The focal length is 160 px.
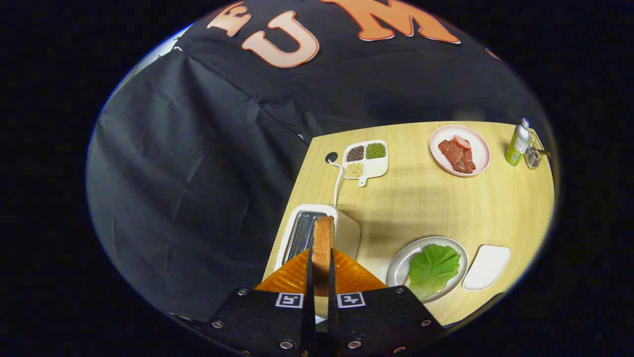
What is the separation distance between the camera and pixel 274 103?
2.599ft

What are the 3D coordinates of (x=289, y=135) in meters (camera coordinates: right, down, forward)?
(-0.200, -0.356, 0.965)

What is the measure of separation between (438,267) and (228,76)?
4.008 feet

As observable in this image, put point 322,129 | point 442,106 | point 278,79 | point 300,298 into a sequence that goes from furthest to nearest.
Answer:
point 322,129 > point 278,79 > point 442,106 > point 300,298

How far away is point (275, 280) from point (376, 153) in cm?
52.4

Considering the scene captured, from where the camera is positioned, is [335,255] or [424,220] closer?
[335,255]

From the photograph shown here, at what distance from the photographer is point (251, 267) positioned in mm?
830

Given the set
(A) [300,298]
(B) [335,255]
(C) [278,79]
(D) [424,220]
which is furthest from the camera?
(C) [278,79]

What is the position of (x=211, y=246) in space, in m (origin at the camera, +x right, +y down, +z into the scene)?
(-0.596, 0.384, 0.674)

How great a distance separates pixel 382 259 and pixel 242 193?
2.714ft

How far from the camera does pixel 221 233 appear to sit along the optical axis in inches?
29.12

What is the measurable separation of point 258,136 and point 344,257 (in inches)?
36.29

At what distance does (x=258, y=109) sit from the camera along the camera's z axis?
78.3cm

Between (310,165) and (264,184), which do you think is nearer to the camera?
(310,165)

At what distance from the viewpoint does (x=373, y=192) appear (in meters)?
0.471

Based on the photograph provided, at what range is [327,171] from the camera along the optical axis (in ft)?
2.044

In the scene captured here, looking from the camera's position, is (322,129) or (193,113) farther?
(322,129)

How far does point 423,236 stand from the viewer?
32.6 centimetres

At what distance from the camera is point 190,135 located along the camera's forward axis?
0.614m

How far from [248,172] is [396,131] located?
83.9cm

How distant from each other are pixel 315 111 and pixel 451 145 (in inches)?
28.27

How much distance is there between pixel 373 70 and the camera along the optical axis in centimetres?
43.0

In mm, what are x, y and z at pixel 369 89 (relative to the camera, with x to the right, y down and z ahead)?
(197, -452, 540)
